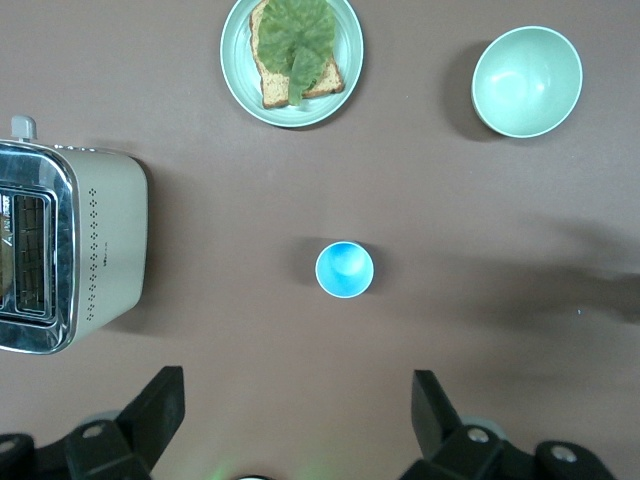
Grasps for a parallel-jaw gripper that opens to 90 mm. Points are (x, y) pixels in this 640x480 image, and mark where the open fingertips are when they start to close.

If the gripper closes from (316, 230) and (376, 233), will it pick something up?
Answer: No

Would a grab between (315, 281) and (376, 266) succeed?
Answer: Yes

